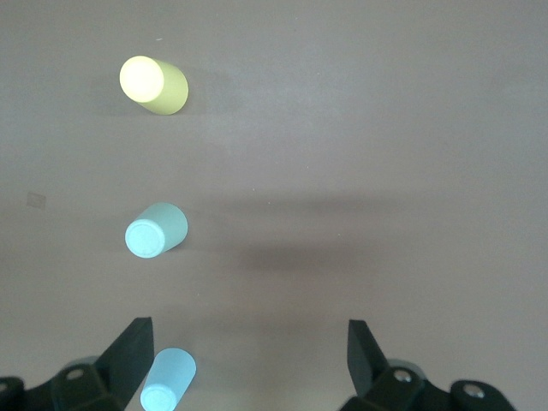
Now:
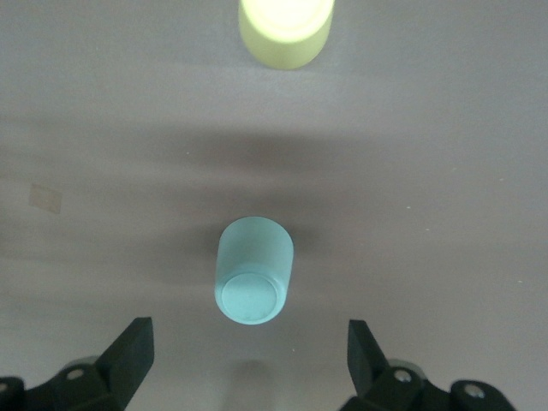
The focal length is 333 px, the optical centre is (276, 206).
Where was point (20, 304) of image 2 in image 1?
[23, 271]
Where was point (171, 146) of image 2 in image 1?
[109, 163]
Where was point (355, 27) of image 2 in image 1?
[203, 88]
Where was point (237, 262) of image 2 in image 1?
[138, 220]
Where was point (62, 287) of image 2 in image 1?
[49, 258]
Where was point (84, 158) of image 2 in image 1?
[60, 174]
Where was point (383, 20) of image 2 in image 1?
[217, 83]
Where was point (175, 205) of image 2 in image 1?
[114, 198]
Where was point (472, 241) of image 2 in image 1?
[300, 207]
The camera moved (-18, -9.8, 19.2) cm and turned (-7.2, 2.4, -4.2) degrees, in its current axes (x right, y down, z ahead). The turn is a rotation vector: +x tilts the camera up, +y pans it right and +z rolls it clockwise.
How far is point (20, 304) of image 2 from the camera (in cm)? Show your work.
In image 1: (23, 271)
Lens distortion: small
Without the rotation = (23, 271) rotated by (7.2, -2.4, 4.2) degrees = (1, 210)
Shift in y = 210 - 304 = -94 px
Pixels from centre = 210 - 206 = 4 px
Depth = (focal length * move down - pixels from centre * move ahead) / shift = (333 * (-9.8) - 4 * 19.2) / (-94) = (-3263.4 - 76.8) / (-94) = -3340.2 / (-94) = 35.5 cm
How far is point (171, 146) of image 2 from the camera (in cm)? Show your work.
In image 1: (109, 163)
Lens distortion: small
Without the rotation = (109, 163) rotated by (7.2, -2.4, 4.2) degrees = (92, 105)
Shift in x = 92 - 171 = -79 px
Pixels from centre = 92 - 276 = -184 px
Depth = (focal length * move right - pixels from centre * move ahead) / shift = (333 * (-18) - (-184) * 19.2) / (-79) = (-5994 - (-3532.8)) / (-79) = -2461.2 / (-79) = 31.2 cm
